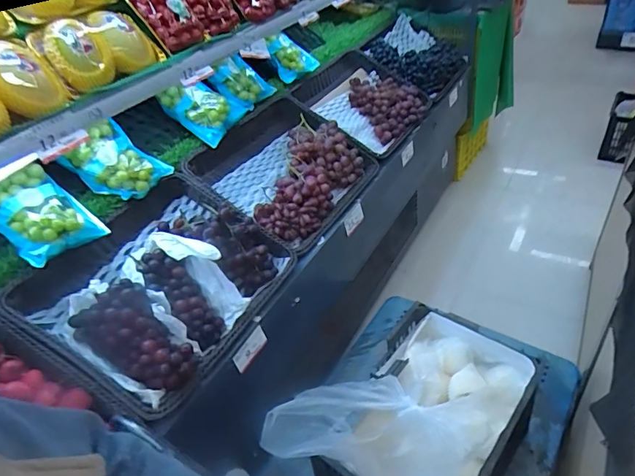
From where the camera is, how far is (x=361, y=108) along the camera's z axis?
5.683 feet

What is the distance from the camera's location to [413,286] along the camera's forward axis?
198.8 cm

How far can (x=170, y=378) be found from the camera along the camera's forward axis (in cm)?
88.5

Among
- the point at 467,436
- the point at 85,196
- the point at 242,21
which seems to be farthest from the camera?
the point at 242,21

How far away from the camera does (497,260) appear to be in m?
2.033

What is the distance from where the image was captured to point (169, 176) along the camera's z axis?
47.44 inches

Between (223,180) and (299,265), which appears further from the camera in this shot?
(223,180)

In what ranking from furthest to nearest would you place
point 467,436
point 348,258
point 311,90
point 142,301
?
1. point 311,90
2. point 348,258
3. point 142,301
4. point 467,436

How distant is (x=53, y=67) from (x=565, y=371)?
149.5 centimetres

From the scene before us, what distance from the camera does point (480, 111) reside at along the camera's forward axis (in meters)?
2.506

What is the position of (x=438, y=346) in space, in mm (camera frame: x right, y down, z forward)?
(312, 280, 1154)

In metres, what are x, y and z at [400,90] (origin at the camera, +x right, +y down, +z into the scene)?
(0.326, -0.573, 1.751)

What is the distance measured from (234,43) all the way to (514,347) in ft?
3.514

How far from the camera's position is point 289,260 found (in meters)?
1.130

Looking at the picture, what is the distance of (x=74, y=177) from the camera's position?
45.08 inches

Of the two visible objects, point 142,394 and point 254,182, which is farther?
point 254,182

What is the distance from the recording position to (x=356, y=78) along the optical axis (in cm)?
183.0

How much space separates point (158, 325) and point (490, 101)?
2.417m

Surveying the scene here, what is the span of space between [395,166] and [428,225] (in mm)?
902

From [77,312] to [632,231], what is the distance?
1239mm

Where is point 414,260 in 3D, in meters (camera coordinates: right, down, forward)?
(0.452, 0.103, 2.079)

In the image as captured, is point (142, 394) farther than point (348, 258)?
No

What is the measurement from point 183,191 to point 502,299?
51.32 inches
